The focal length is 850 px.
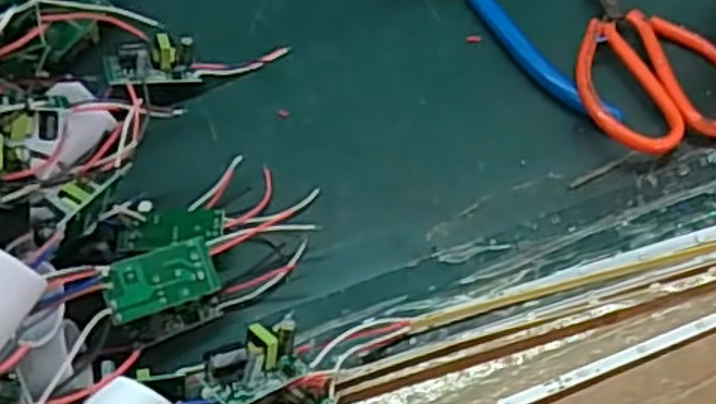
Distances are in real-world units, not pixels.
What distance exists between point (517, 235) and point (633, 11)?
0.427ft

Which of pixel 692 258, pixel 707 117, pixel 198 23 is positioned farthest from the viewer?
pixel 198 23

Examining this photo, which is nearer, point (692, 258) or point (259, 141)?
point (692, 258)

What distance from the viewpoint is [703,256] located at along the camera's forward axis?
32.1 centimetres

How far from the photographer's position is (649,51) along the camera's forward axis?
37.6 centimetres

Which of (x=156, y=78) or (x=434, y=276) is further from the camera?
(x=156, y=78)

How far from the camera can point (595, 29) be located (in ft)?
1.249

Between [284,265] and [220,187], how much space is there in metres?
0.043

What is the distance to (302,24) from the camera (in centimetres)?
41.4

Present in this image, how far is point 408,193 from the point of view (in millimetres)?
359

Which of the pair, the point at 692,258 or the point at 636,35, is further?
the point at 636,35

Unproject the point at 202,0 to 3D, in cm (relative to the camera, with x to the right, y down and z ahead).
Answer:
(-7.4, -9.7, 42.1)

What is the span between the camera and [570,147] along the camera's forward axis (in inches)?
14.37

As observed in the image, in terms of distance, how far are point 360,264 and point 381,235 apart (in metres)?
0.015

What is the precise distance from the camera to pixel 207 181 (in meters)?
0.368

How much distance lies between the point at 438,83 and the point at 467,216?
2.85 inches

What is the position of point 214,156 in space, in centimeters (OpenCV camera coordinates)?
(-6.1, -2.0, 37.7)

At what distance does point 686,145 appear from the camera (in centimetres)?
35.7

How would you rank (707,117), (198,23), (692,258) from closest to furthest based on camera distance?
(692,258) → (707,117) → (198,23)

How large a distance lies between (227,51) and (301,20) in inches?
1.52

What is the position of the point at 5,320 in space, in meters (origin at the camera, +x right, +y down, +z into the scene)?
(-0.101, 0.034, 0.260)

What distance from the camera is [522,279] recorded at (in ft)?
1.091
